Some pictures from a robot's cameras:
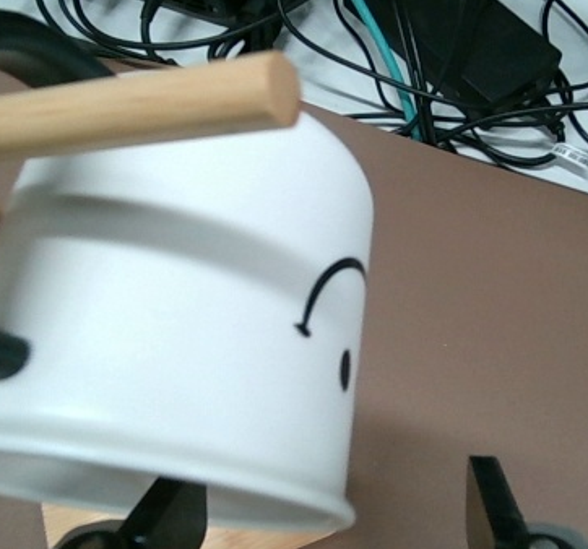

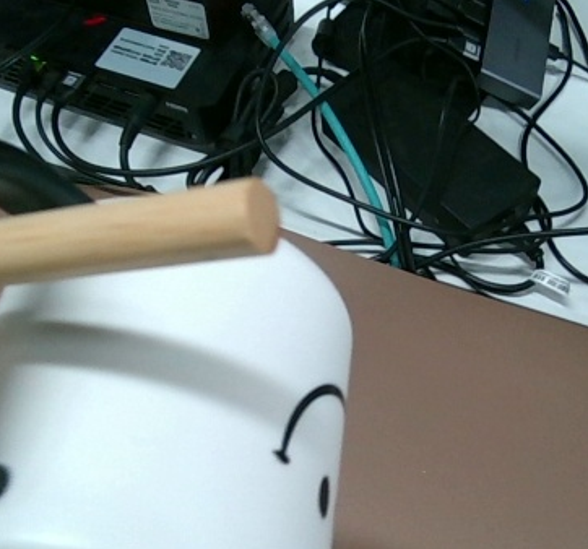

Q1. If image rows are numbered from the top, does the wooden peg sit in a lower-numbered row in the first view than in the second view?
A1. Yes.

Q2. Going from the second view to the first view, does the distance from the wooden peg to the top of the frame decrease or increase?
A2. Decrease.

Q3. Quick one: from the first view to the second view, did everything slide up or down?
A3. Down.

